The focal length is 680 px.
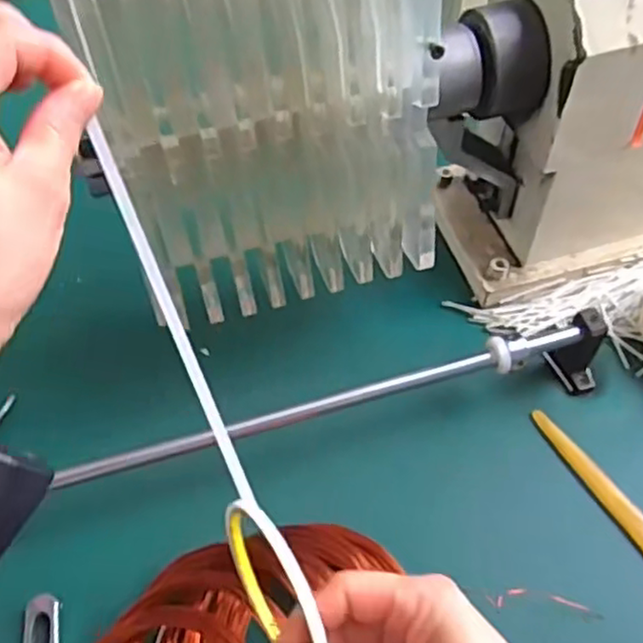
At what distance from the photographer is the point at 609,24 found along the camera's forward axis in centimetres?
36.7

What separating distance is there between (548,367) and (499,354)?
71 mm

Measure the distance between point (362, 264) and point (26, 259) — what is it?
0.745ft

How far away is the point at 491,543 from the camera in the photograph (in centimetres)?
43.9

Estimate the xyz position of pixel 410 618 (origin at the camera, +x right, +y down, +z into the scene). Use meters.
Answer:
(0.034, 0.114, 0.256)

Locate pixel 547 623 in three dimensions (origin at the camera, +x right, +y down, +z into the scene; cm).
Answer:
(13.8, 18.6, 41.1)

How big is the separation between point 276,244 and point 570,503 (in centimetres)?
24.2

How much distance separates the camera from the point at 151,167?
0.35 metres

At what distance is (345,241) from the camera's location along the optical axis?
15.97 inches

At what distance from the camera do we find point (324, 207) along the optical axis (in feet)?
1.29

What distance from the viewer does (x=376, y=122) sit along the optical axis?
0.37 meters

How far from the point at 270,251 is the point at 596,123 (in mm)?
205

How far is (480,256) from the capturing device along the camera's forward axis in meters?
0.52

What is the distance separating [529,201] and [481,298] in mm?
77

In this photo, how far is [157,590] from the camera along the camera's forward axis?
38.6 centimetres

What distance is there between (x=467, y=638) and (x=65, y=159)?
0.23 m

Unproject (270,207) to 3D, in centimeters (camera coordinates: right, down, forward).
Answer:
(-2.9, -6.3, 38.9)

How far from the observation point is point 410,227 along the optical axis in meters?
0.41
